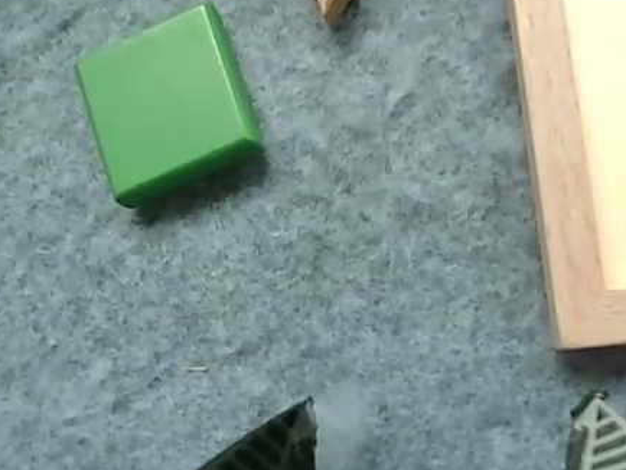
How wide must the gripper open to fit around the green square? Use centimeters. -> Approximately 3.5 cm.
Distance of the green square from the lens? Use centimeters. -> Approximately 14.3 cm.
